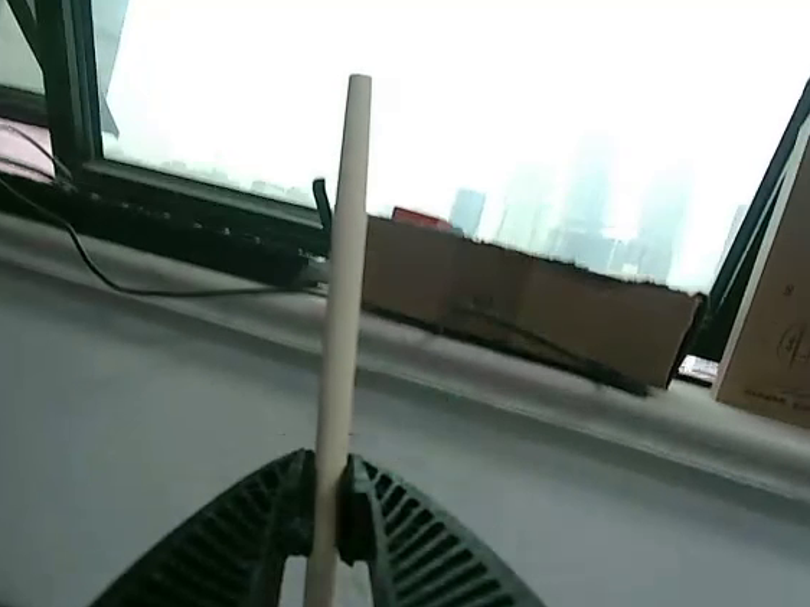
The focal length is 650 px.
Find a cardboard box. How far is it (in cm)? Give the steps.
Pixel: (461, 286)
Edge pixels: (513, 350), (536, 258)
Apparent size = √((536 - 513)² + (350 - 258)²) = 95 px
Physical size ≈ 4.6 cm
Depth = focal length × physical size / apparent size = 650 × 4.6 / 95 = 31.5 cm
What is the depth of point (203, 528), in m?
0.101
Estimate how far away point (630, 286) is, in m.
0.302
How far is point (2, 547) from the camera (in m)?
0.452
